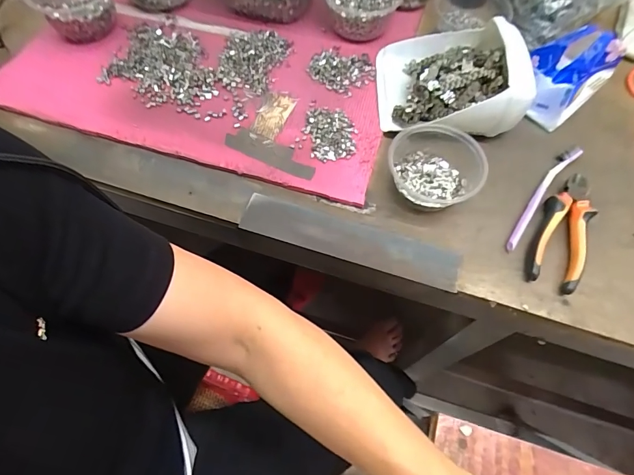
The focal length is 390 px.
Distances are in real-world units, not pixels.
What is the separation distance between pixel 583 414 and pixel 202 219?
0.929m

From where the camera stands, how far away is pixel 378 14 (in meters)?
0.540

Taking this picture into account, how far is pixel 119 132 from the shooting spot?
0.492 metres

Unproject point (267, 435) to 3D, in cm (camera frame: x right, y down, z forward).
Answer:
(-6.5, 25.8, 51.5)

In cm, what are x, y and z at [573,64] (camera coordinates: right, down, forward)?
(31.8, -21.4, 48.9)

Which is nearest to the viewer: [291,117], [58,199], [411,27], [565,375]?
[58,199]

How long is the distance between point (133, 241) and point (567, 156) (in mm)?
501

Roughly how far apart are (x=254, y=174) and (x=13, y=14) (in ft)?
1.612

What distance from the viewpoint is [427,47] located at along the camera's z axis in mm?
530

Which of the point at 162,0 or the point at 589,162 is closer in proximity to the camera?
the point at 589,162

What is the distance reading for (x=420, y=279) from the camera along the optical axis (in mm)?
421

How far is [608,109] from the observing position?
1.763 feet

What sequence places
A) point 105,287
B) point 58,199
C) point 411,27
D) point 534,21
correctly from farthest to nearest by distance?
1. point 411,27
2. point 534,21
3. point 105,287
4. point 58,199

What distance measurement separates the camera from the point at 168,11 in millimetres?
583

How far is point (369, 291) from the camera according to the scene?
36.53 inches

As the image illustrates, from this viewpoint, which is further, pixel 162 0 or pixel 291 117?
pixel 162 0

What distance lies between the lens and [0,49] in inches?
21.85

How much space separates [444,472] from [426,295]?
0.193 m

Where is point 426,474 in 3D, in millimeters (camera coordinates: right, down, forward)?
(76, 165, 274)

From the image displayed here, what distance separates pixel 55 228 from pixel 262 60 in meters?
0.411

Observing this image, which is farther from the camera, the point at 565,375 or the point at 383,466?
the point at 565,375

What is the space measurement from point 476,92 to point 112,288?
0.449 meters

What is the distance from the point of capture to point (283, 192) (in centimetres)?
47.3
